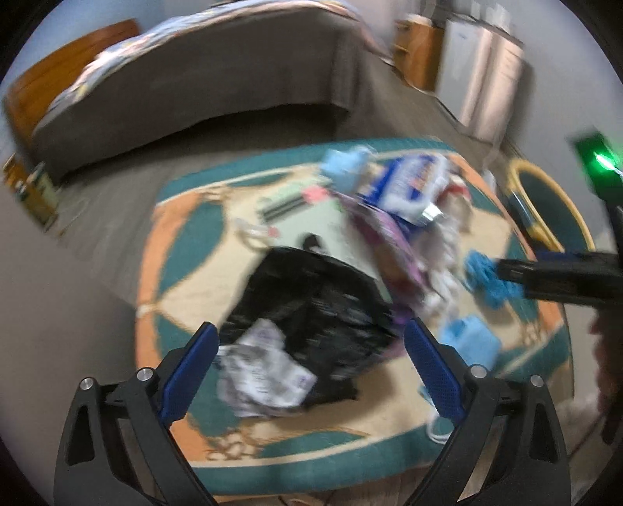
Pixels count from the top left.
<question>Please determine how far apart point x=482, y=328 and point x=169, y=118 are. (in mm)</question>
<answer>1055 millimeters</answer>
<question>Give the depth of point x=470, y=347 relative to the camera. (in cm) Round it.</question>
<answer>16 centimeters</answer>
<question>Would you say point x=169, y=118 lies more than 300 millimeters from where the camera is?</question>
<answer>Yes</answer>
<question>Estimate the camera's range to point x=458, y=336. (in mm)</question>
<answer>167 millimeters</answer>
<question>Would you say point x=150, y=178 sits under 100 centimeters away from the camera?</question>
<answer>Yes</answer>
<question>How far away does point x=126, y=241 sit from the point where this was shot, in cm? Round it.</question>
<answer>57 centimeters</answer>
